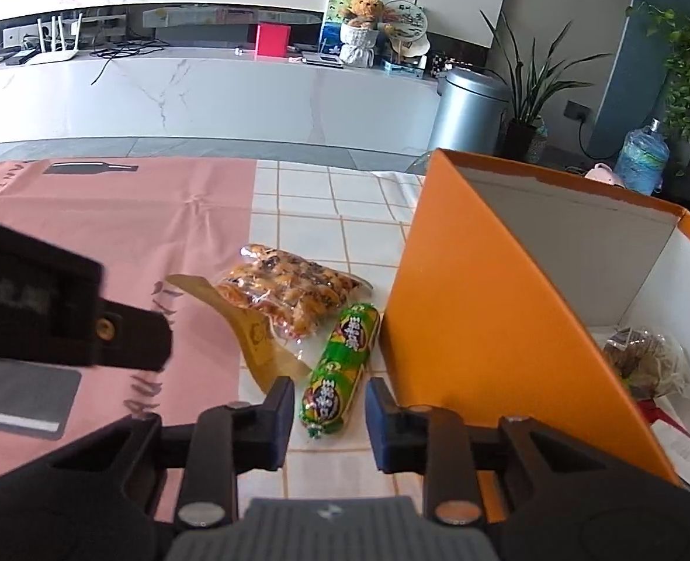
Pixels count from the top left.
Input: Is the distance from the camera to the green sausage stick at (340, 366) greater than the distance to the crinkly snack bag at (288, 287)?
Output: no
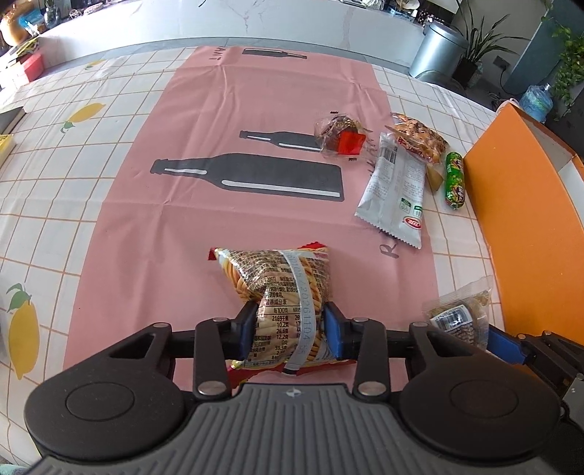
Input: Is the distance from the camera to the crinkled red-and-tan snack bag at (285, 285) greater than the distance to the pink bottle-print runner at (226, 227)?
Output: no
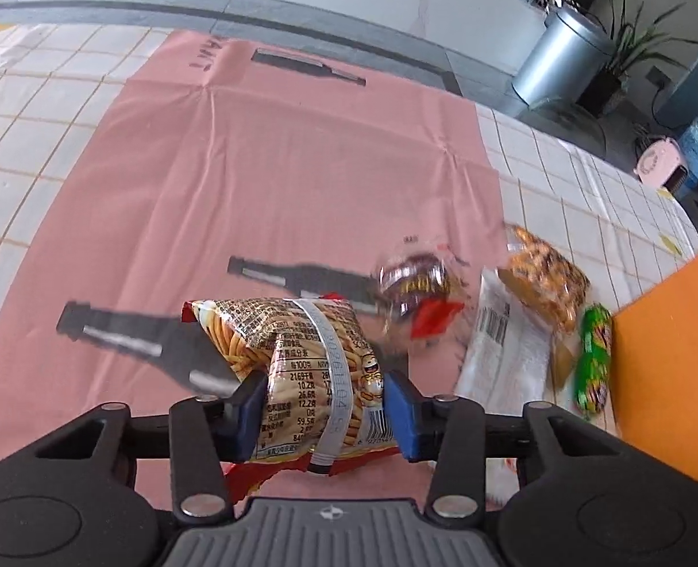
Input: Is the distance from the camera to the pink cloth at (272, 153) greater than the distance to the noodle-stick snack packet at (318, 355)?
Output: yes
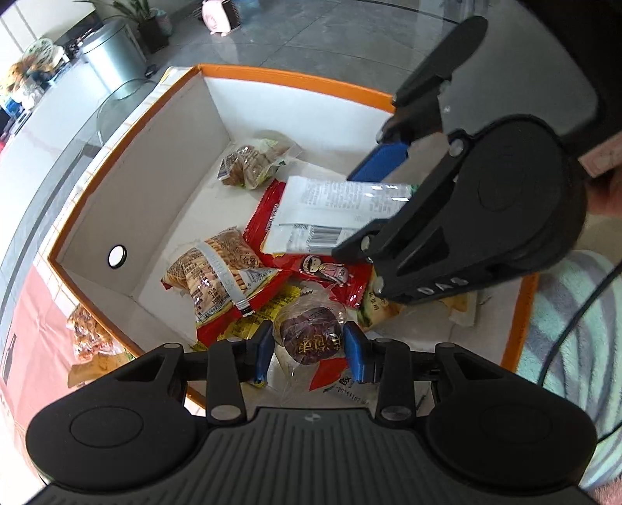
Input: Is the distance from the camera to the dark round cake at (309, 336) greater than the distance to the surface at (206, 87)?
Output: no
